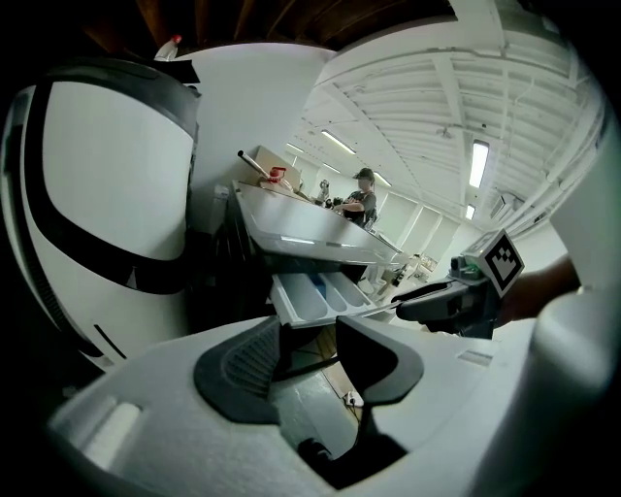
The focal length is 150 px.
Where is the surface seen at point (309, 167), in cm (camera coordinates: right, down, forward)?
(-4.4, -322.8, 567.6)

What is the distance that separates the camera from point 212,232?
101.2cm

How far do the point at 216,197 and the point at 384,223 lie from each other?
6486 millimetres

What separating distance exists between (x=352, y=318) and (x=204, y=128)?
161.7cm

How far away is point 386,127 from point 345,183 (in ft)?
11.288

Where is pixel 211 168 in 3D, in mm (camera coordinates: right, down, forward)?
(-925, -715, 1121)

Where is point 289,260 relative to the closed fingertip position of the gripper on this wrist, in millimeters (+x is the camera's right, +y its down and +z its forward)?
(-34, -33, 71)

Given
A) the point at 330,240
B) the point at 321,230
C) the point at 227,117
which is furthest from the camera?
the point at 227,117

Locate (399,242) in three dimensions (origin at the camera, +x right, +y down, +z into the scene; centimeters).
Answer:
(373.3, -10.7, 557.0)

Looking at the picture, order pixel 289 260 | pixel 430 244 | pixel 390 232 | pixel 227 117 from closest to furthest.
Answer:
pixel 289 260 → pixel 227 117 → pixel 430 244 → pixel 390 232

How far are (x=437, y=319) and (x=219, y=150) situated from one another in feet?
5.486

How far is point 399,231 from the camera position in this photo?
5598 mm

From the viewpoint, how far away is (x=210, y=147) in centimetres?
101.1

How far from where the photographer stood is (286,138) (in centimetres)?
136.7

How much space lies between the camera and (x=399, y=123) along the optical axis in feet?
6.192

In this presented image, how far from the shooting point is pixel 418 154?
98.14 inches

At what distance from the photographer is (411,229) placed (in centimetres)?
526.8

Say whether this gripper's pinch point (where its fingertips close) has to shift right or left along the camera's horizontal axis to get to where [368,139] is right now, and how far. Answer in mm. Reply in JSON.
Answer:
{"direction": "right", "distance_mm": 1427}

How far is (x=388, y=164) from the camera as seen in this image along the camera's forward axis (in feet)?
12.736

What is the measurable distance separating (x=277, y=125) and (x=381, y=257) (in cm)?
161.9

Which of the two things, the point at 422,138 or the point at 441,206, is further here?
the point at 441,206

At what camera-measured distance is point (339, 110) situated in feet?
7.441

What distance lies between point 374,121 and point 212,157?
2957mm

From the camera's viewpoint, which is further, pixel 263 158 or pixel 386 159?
pixel 386 159

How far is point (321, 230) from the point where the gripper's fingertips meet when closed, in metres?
0.249

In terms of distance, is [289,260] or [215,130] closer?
[289,260]
